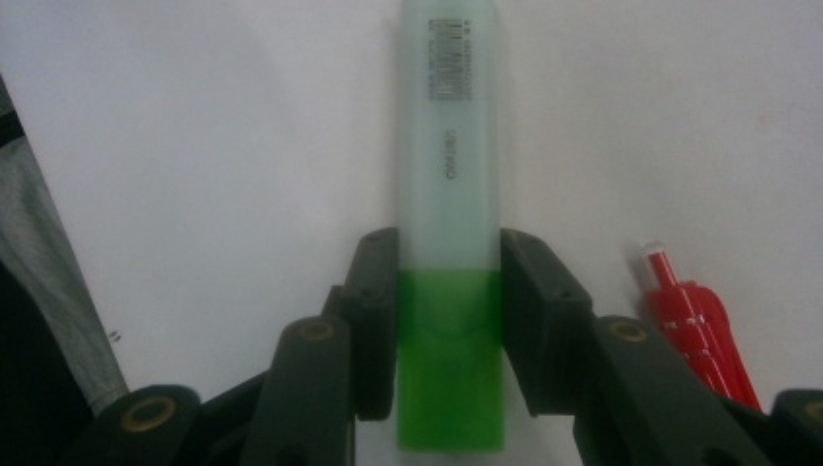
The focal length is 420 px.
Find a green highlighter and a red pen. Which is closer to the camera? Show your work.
Green highlighter: pixel (449, 383), depth: about 7.8 cm
Red pen: pixel (688, 305), depth: about 10.2 cm
Compare the depths: 7.8 < 10.2
Closer to the camera: green highlighter
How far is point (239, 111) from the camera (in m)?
0.12
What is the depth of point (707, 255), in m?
0.11
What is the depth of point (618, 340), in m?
0.06
